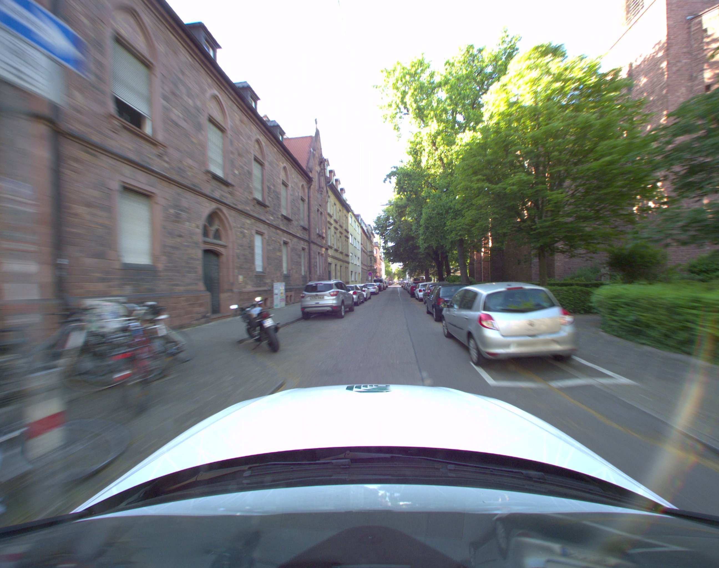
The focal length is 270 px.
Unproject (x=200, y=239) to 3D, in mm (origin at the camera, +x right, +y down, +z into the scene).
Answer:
(-5754, -1471, 9410)

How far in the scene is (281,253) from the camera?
631 inches

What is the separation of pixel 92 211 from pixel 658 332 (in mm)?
12265

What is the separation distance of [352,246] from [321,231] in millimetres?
16195

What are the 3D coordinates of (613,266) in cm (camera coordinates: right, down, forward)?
(1307, -84, 1413)

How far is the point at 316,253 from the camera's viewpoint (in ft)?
73.3

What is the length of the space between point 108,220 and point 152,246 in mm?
1436

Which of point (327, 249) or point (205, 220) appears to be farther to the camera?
point (327, 249)

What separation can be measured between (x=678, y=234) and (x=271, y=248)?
15.2 meters

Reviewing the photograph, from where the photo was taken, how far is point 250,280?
1266 centimetres

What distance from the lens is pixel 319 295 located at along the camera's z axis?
1127cm

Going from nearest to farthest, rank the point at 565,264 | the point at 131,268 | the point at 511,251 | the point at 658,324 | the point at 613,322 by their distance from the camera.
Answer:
the point at 658,324 < the point at 613,322 < the point at 131,268 < the point at 565,264 < the point at 511,251

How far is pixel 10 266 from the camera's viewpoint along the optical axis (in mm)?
4940

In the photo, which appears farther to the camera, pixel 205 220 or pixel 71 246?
pixel 205 220

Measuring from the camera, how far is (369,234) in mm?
70507

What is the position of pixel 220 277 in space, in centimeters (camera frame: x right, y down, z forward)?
(-601, -21, 1124)

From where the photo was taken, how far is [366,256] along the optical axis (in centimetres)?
6062

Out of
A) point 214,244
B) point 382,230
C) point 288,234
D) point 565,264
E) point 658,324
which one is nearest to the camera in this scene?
point 658,324

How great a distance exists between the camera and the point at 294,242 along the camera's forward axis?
18214 mm

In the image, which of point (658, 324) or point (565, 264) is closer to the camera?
point (658, 324)

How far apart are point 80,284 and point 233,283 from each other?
5.58 metres

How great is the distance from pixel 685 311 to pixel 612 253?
41.4 feet

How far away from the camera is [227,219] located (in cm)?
1095
